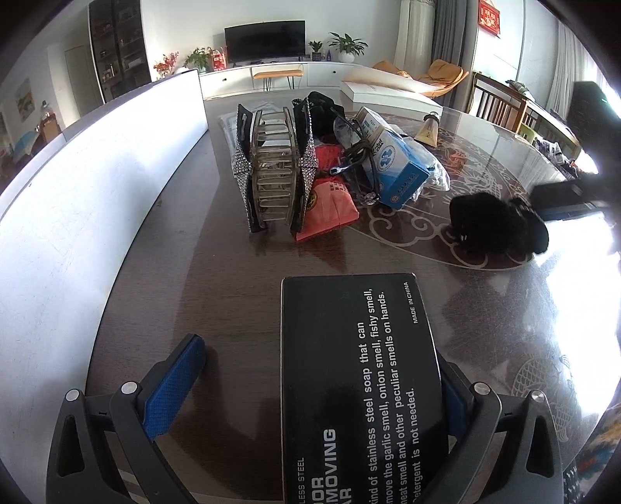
<question>Between the surface at (243, 396) and the surface at (314, 195), which is further from where the shot was taken? Use a full sentence.</question>
<answer>As for the surface at (314, 195) and the surface at (243, 396), the farther away is the surface at (314, 195).</answer>
<question>Would the surface at (449, 386) be more than 2 in from the camera in this shot? Yes or no?</question>
<answer>yes</answer>
<question>Work out how far the surface at (460, 119) is from the surface at (314, 195). Measure in inches. A rough figure will do. Use a full sentence.</question>
<answer>The straight-line distance between the surface at (460, 119) and the surface at (314, 195) is 21 in.</answer>
<question>What depth does the camera see the surface at (435, 311) at in inches? A rough figure will do. Use a full sentence.</question>
<answer>In this image, the depth of the surface at (435, 311) is roughly 5 in.</answer>
<question>What's the distance from my viewpoint to the surface at (481, 287) in inches? A rough figure will do. Tell me briefly.</question>
<answer>The surface at (481, 287) sits 5 in from the camera.</answer>
